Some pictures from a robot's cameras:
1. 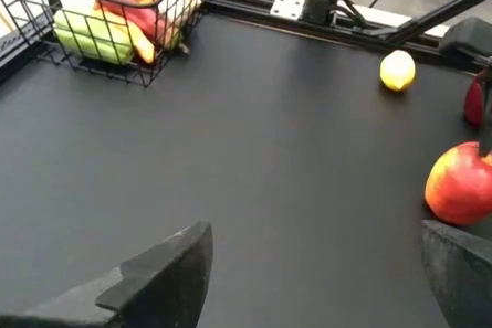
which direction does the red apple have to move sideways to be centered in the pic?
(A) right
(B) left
(B) left
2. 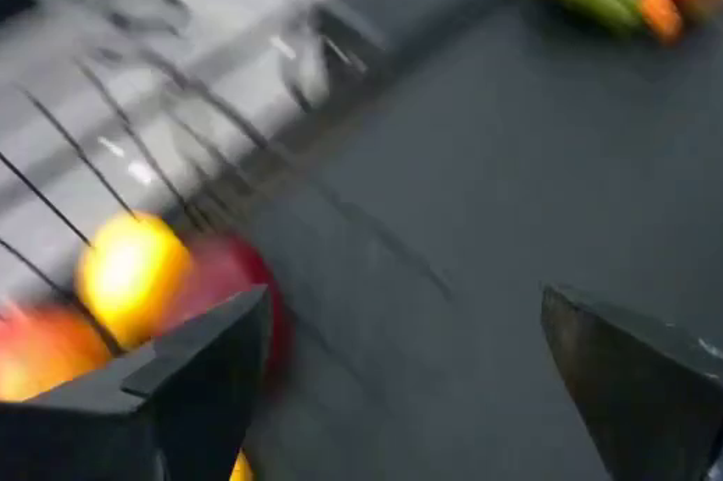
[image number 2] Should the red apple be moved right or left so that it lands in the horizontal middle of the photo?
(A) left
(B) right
(B) right
